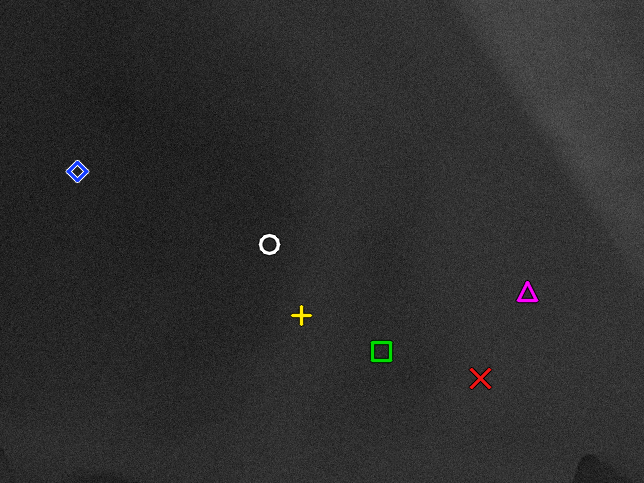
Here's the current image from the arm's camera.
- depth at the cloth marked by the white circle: 182 mm.
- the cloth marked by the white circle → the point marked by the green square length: 53 mm.
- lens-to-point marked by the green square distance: 193 mm.
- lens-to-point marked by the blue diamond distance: 156 mm.
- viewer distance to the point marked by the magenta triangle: 237 mm.
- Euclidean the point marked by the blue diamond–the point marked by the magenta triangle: 179 mm.
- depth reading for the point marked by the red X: 209 mm.
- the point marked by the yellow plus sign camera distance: 182 mm.
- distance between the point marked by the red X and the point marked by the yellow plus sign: 76 mm.
